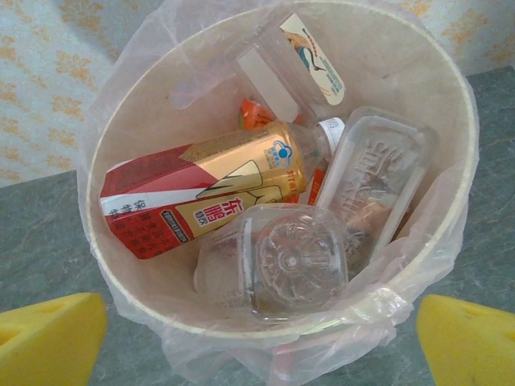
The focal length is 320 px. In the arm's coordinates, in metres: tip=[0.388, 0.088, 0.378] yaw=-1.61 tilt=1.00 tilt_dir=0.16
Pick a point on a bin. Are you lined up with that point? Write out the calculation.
Bin: pixel (394, 67)
Going straight down, the gripper lands at: (304, 331)
Error right in the image ≈ 0.081 m
Error up in the image ≈ 0.190 m
Image right, in the arm's axes = (cos(yaw), sin(yaw)) = (cos(-1.61), sin(-1.61)) = (-0.039, -0.999)
Image up, in the arm's axes = (-sin(yaw), cos(yaw)) = (0.999, -0.039)
Move = error right * image right + error up * image up = 0.081 * (-0.039, -0.999) + 0.190 * (0.999, -0.039) = (0.187, -0.088) m
Target = tip + move = (0.388, 0.088) + (0.187, -0.088) = (0.575, 0.000) m
Distance to move = sqrt(0.187^2 + (-0.088)^2) = 0.207 m
Lined up (within 0.02 m)? 0.207 >= 0.02, so no
